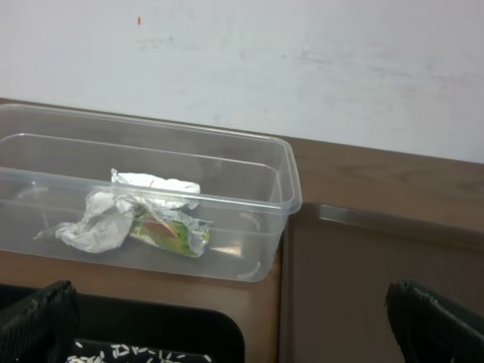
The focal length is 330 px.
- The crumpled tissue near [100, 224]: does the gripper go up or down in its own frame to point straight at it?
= down
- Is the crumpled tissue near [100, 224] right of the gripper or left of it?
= left
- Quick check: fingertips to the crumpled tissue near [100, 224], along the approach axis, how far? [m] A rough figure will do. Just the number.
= 0.16
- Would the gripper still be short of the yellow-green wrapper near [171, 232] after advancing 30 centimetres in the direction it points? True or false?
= false
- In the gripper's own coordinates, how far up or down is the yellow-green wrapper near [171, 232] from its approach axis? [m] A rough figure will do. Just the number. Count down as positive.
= 0.09
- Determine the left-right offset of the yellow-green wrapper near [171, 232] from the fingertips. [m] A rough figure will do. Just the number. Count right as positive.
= -0.05
